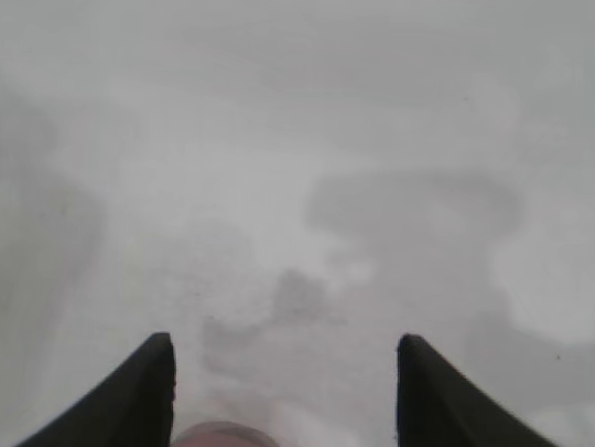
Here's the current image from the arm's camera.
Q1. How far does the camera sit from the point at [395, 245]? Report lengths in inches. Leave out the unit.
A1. 9

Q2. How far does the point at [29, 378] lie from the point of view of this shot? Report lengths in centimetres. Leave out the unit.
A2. 26

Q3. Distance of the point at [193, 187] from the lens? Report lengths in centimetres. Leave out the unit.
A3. 25

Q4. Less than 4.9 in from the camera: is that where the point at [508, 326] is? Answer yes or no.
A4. no

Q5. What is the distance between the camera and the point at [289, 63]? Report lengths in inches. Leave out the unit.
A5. 10

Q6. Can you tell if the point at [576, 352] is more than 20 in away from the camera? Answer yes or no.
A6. no

